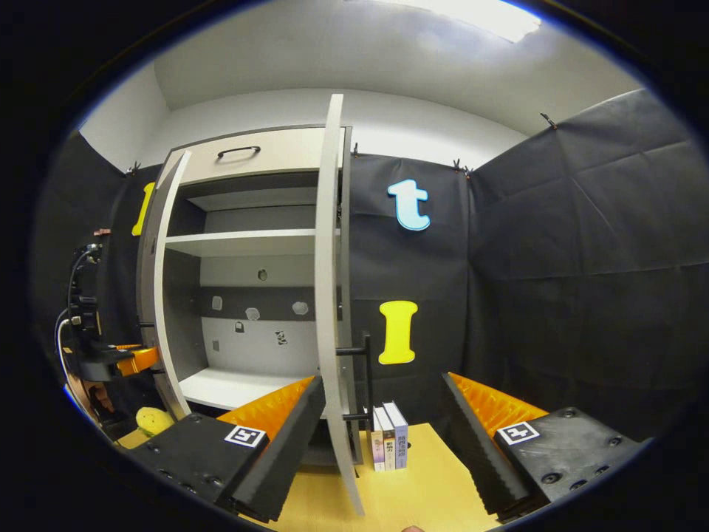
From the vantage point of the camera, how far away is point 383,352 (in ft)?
1.444

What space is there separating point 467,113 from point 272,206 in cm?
95.2

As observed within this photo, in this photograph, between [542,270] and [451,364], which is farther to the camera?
[451,364]

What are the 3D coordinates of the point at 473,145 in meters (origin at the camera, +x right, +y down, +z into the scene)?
(0.414, -0.503, 0.677)

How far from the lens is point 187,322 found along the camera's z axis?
0.868 feet

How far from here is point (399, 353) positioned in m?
0.445

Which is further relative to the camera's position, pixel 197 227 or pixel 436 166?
pixel 436 166

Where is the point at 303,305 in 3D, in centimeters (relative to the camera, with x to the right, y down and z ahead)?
(-7.6, 6.5, 33.7)

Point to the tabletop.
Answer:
(416, 495)

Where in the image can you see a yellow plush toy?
[154,420]

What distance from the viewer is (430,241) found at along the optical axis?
0.476m

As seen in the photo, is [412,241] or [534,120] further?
[534,120]

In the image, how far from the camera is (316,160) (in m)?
0.221

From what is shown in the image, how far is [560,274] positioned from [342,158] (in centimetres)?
36.1

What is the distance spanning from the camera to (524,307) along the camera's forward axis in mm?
329

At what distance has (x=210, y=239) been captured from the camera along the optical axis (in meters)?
0.213

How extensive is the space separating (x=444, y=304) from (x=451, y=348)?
118 mm

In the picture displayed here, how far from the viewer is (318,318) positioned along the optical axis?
90 millimetres

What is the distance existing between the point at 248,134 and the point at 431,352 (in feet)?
1.769
